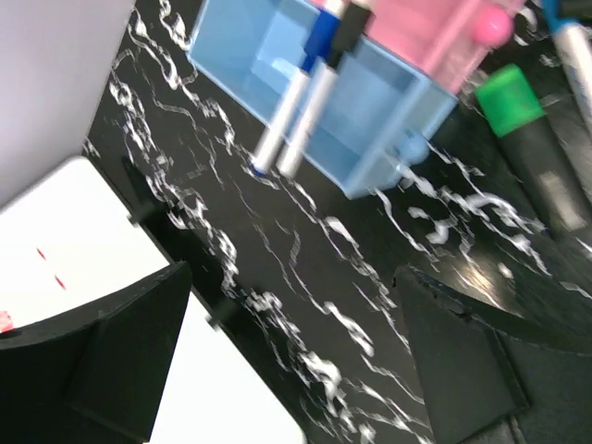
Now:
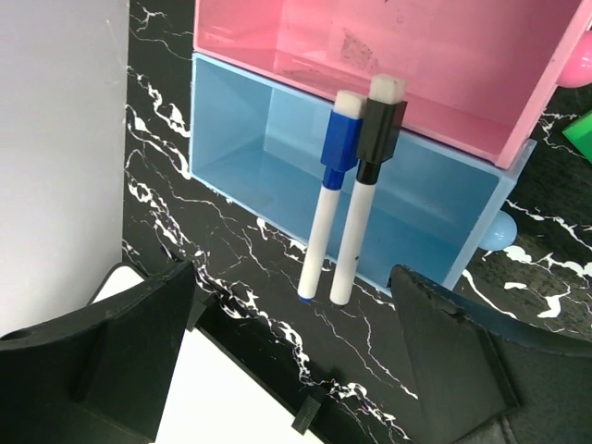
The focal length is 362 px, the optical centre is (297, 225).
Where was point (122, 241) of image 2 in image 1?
[85, 139]
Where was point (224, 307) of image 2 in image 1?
[172, 216]
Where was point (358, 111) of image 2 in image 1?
[341, 11]
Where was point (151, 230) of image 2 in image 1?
[119, 132]
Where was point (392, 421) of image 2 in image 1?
[295, 332]
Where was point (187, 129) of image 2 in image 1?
[186, 43]
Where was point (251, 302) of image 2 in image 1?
[199, 213]
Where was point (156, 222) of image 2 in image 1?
[128, 125]
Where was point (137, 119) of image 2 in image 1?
[140, 24]
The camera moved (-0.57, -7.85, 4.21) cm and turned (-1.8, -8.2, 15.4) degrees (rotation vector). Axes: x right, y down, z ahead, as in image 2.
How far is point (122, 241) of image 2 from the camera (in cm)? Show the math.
Match in image 1: (85, 139)
Lens distortion: small
With the camera's turn undone = (85, 139) rotated by (1.8, 8.2, -15.4) degrees = (133, 183)
Parallax in y = 183 - 241 = -58 px
Pixels from centre = 183 - 225 = -42 px
Depth = (focal length * move down - pixels from centre * move ahead) / parallax = (362 * (-7.85) - (-42) * 4.21) / (-58) = (-2841.7 - (-176.82)) / (-58) = -2664.88 / (-58) = 45.9 cm
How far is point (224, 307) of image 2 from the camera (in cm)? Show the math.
Match in image 1: (172, 216)
Lens distortion: small
With the camera's turn undone = (172, 216) rotated by (1.8, 8.2, -15.4) degrees = (228, 231)
Parallax in y = 231 - 307 = -76 px
Pixels from centre = 231 - 225 = 6 px
Depth = (focal length * move down - pixels from centre * move ahead) / parallax = (362 * (-7.85) - 6 * 4.21) / (-76) = (-2841.7 - 25.26) / (-76) = -2866.96 / (-76) = 37.7 cm
